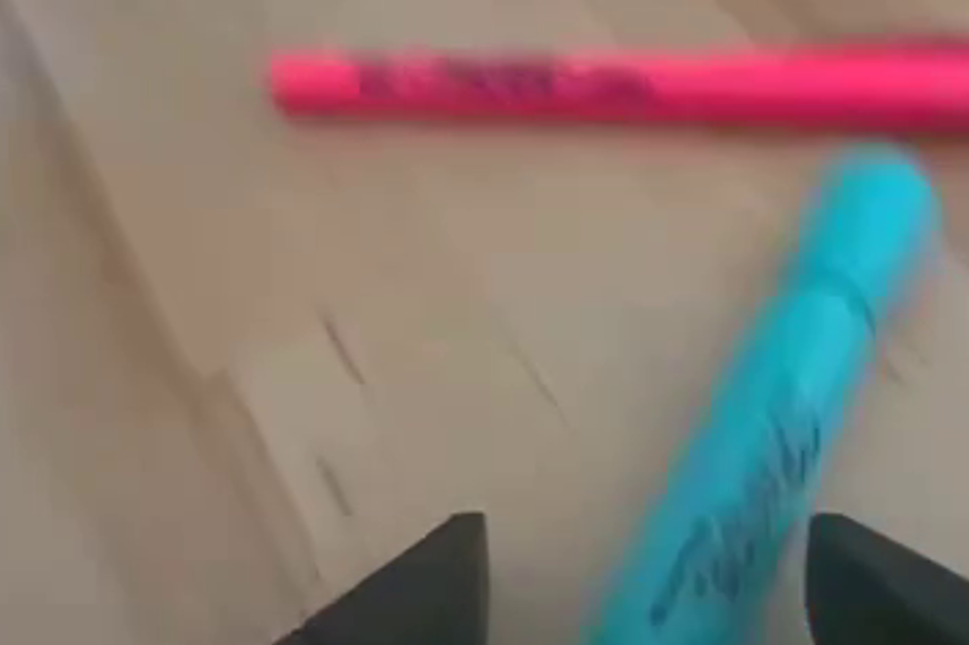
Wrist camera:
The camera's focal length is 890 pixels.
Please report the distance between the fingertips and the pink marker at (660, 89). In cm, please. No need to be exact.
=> About 8 cm from the pink marker at (660, 89).
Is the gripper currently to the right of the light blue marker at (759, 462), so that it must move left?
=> Nope
